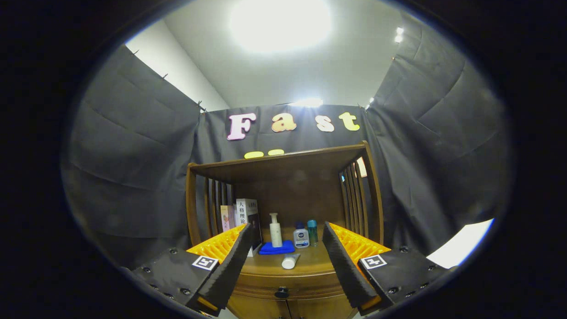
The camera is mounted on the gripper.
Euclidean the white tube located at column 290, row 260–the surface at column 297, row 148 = 1.083m
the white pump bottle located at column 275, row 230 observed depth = 0.545m
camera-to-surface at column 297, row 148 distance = 1.316m
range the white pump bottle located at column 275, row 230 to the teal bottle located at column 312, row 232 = 0.149m
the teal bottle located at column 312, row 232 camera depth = 0.531m
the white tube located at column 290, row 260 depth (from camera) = 0.331m
